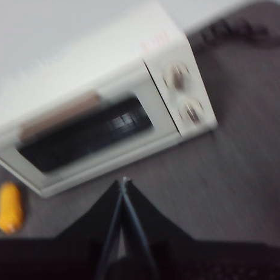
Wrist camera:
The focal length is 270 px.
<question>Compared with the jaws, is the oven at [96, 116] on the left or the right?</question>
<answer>left</answer>
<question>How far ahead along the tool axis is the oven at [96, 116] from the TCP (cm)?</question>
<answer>about 29.4 cm</answer>
